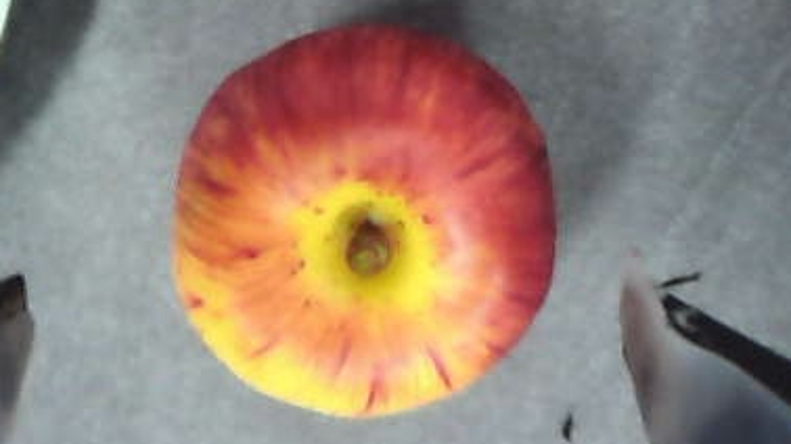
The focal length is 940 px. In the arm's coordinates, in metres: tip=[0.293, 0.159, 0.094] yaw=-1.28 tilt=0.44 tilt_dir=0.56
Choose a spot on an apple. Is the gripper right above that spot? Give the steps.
Apple: pixel (367, 212)
Where the gripper would land: (350, 284)
Error right in the picture ≈ 0.003 m
Error up in the picture ≈ 0.013 m
Picture right, in the arm's axes = (cos(yaw), sin(yaw)) = (cos(-1.28), sin(-1.28)) = (0.287, -0.958)
Picture up, in the arm's axes = (-sin(yaw), cos(yaw)) = (0.958, 0.287)
Move = error right · picture right + error up · picture up = 0.003 · (0.287, -0.958) + 0.013 · (0.958, 0.287) = (0.013, 0.001) m
Target = tip + move = (0.293, 0.159) + (0.013, 0.001) = (0.306, 0.160) m
Distance to move = √(0.013² + 0.001²) = 0.013 m
Lined up (within 0.02 m)? 0.013 < 0.02, so yes
